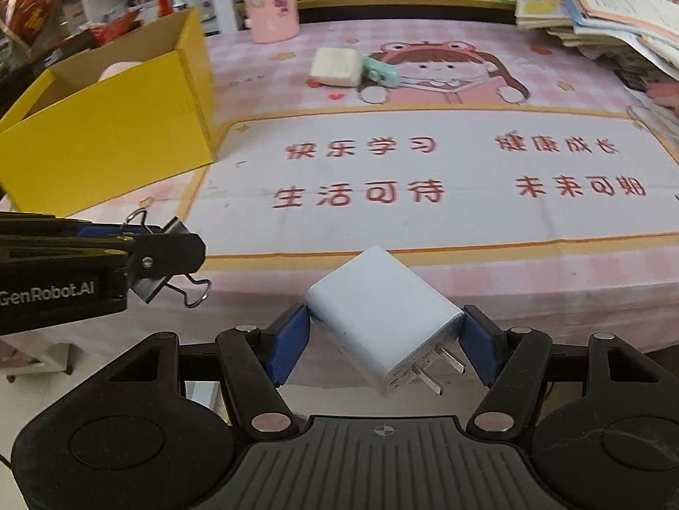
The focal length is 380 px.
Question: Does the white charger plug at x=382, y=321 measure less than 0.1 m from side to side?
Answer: Yes.

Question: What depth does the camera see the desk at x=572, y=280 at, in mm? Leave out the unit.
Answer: 233

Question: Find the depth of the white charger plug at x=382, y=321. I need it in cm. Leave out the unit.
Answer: 12.5

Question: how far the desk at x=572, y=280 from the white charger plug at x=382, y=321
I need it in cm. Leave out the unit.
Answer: 16.9

